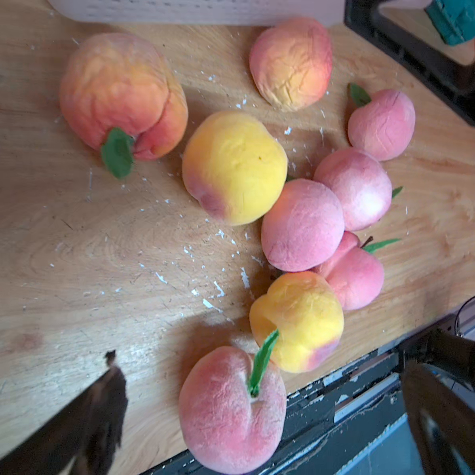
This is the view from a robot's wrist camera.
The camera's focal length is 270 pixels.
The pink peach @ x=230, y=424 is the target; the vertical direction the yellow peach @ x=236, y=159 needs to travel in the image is down.
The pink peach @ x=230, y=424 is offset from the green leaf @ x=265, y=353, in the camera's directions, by 2 cm to the left, 3 cm down and 3 cm back.
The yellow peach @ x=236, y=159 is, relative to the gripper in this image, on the left.
